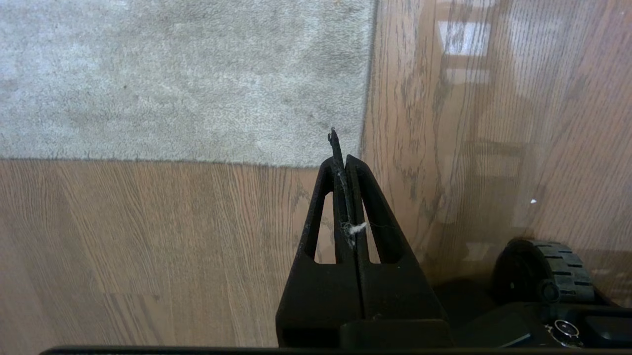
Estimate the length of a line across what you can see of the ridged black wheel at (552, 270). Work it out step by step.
Actual size ≈ 13.4 cm
Edge pixels: (493, 271), (586, 270)
Apparent size = √((586 - 493)² + (271 - 270)²) = 93 px
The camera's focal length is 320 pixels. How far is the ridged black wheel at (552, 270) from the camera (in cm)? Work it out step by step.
Distance = focal length · actual size / apparent size = 320 · 13.4 / 93 = 46.1 cm
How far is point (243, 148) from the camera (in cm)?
47.1
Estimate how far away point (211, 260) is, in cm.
58.4
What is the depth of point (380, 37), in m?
0.42
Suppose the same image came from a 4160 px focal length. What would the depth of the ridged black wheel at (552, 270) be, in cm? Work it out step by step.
Distance = focal length · actual size / apparent size = 4160 · 13.4 / 93 = 599.4 cm
